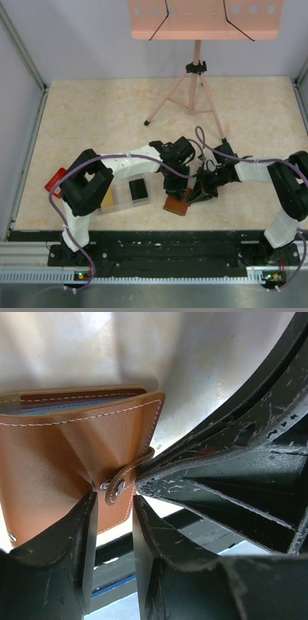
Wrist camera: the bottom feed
Test item: indicate whether the card holder seen at (49, 459) is located left or right of the gripper. Reply in plain English.
left
So how far away from us is the card holder seen at (49, 459) in this picture? Measure in cm. Reply in plain English.
Somewhere near 12.0 cm.
